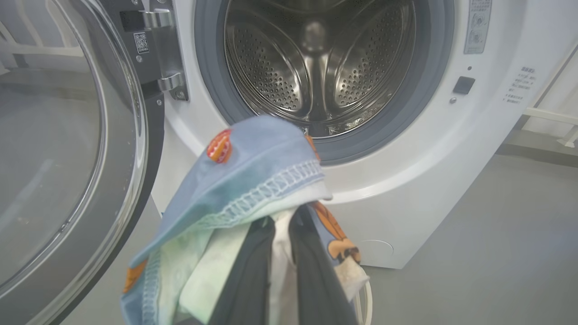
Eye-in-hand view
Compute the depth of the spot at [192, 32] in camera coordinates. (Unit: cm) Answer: 26.9 cm
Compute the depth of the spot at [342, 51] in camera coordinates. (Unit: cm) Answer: 53.3 cm
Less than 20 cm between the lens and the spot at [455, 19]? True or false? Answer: False
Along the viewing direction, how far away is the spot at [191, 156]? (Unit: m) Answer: 0.363 m
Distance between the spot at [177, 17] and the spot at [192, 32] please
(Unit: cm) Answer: 2.2 cm
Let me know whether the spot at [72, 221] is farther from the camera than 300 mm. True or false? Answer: False
